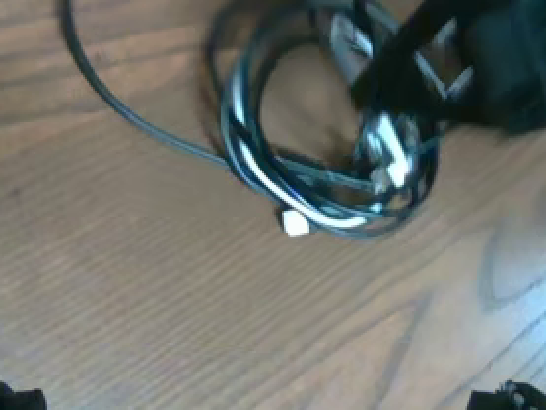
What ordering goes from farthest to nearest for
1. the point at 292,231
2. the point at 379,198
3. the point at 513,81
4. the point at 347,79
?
the point at 347,79
the point at 379,198
the point at 292,231
the point at 513,81

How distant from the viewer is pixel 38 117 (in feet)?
0.972

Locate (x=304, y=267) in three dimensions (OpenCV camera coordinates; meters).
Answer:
(0.017, 0.034, 0.356)

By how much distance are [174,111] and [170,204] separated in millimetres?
51

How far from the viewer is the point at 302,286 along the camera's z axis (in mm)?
353

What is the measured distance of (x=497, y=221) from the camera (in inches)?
17.74

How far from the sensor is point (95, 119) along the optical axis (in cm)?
31.1

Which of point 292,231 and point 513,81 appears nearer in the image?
point 513,81

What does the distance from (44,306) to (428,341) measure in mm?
229

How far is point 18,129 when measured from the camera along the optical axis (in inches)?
11.42

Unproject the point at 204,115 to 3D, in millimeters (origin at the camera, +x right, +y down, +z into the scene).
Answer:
(-37, -48, 345)

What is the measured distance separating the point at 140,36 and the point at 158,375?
0.173m

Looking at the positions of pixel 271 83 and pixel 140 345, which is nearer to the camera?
pixel 140 345

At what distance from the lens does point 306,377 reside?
1.120 ft

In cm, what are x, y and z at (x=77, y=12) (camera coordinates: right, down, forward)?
(-9.8, -9.7, 31.9)

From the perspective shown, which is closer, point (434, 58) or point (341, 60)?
point (434, 58)

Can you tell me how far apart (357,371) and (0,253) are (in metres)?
0.199

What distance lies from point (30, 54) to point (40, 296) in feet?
0.377

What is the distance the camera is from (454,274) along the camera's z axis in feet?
1.367

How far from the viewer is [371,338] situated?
37.0 centimetres

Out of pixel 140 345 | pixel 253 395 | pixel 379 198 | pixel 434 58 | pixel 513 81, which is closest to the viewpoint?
pixel 513 81

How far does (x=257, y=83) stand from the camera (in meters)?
0.366

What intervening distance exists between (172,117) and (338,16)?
13.5cm
